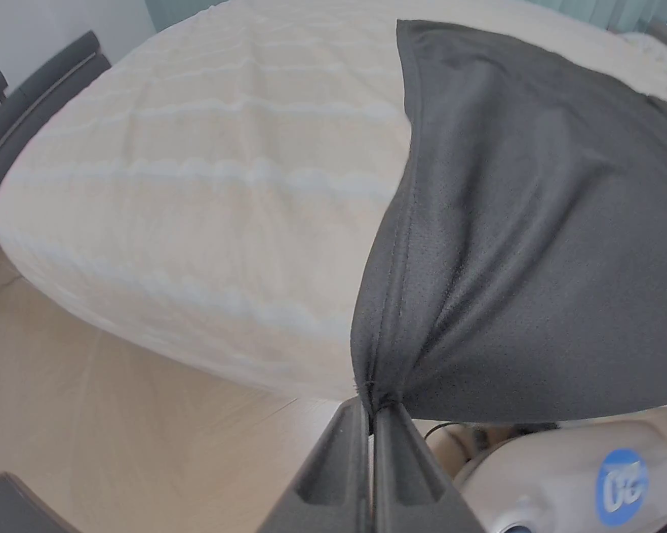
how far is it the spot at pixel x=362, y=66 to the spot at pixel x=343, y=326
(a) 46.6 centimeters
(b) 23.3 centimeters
(b)

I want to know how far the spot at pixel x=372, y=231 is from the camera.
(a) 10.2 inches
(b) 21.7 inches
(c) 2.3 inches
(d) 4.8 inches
(d)

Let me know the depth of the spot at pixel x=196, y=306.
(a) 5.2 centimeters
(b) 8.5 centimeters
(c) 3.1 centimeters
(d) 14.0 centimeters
(d)

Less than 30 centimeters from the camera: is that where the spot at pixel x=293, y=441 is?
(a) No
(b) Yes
(a)

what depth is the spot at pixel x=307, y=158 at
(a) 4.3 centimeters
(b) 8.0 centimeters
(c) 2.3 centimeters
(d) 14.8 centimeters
(d)

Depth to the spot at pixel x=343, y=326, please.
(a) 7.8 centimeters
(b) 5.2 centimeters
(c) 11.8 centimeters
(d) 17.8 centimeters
(c)

